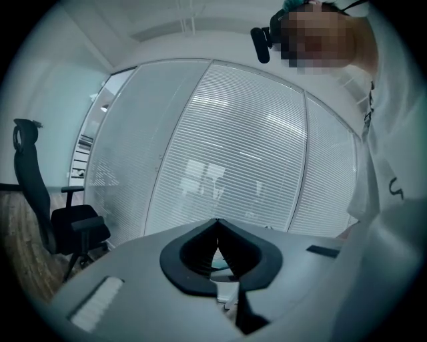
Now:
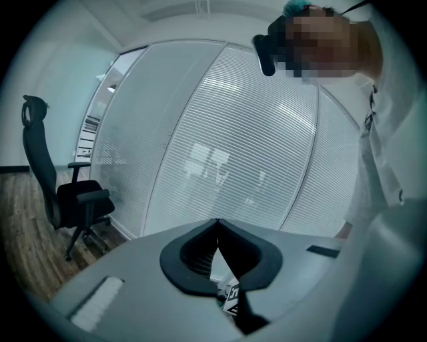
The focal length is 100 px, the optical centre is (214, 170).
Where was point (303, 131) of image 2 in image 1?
[295, 138]
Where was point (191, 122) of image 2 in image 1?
[183, 140]
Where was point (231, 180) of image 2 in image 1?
[228, 193]
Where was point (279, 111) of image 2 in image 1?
[268, 122]
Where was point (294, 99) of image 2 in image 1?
[282, 106]
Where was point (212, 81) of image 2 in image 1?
[201, 98]
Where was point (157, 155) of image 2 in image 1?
[152, 175]
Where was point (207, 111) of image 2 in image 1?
[198, 128]
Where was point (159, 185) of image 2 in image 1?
[156, 205]
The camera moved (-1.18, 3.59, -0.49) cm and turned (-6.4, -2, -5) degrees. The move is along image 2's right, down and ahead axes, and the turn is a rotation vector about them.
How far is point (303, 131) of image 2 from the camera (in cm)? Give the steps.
Same point in image 1: (295, 138)
Lens distortion: too large to triangulate
Estimated depth ≈ 67.0 cm
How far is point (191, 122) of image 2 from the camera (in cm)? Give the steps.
Same point in image 1: (183, 140)
Lens distortion: small
Corrected for the turn = (183, 140) rotated by (6.4, 2, 5) degrees = (189, 125)
Disparity in y = 125 − 122 = 3 px, too small to triangulate
Estimated depth ≈ 73.2 cm
